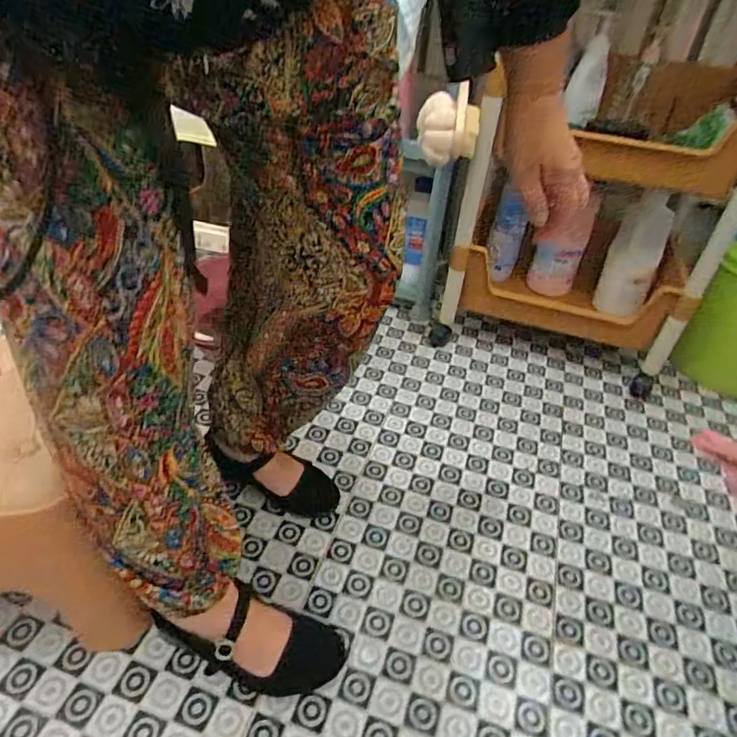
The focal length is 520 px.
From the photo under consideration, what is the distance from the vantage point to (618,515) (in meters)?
0.788

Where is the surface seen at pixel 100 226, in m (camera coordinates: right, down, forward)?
(-0.159, -0.084, 0.306)

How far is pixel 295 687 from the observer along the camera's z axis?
0.564 m

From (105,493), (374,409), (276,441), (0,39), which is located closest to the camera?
(0,39)

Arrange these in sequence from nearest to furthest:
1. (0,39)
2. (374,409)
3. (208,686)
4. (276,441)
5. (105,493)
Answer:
(0,39), (105,493), (208,686), (276,441), (374,409)

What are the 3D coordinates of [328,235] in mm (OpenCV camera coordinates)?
(-35, -115, 446)

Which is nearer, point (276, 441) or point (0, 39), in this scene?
point (0, 39)

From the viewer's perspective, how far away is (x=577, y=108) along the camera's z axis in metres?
0.926

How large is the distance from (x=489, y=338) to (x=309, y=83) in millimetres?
804

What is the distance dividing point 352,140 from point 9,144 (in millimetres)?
235

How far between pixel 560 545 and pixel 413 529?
0.212 metres

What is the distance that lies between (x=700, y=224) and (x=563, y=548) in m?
0.652

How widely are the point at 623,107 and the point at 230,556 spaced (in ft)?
3.114

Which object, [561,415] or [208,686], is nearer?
[208,686]

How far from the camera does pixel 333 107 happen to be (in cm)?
40.3

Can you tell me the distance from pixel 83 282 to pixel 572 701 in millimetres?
645

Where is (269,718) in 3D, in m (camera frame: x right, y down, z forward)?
(-0.104, 0.365, 0.538)

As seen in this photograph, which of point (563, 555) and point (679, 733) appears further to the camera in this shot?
point (563, 555)

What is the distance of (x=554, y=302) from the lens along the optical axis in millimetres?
1129

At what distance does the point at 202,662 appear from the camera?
1.866 feet

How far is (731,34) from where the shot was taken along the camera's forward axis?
0.872m

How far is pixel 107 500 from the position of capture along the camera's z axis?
38.9 centimetres

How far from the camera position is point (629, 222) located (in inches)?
40.38
